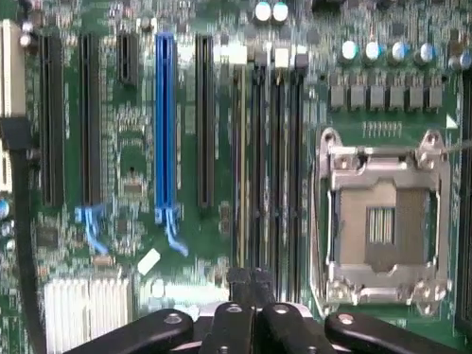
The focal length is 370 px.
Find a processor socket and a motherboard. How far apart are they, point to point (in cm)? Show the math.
Processor socket: pixel (388, 193), depth ≈ 20.0 cm
Motherboard: pixel (255, 111), depth ≈ 19.9 cm
Difference across the image ≈ 8.4 cm
Depth difference = 20.0 - 19.9 = 0.1 cm
Total distance = sqrt(difference across the image^2 + depth difference^2) = sqrt(8.4^2 + 0.1^2) = 8.4 cm
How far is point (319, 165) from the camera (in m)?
0.197
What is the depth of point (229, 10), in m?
0.199
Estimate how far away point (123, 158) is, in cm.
20.2
